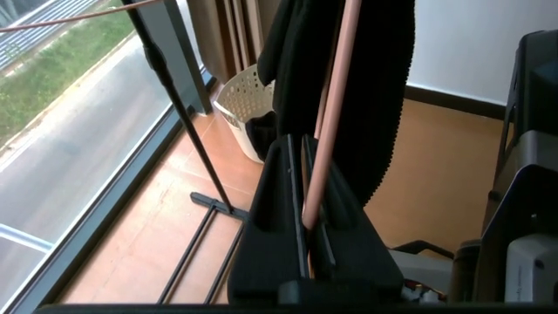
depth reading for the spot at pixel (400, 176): 1.27 m
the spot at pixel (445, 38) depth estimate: 1.26 m
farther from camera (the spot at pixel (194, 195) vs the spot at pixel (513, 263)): the spot at pixel (194, 195)
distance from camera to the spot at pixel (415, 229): 1.14 m
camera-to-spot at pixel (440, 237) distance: 1.12 m
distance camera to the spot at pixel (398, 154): 1.33 m
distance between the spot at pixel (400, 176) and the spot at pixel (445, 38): 0.65 m
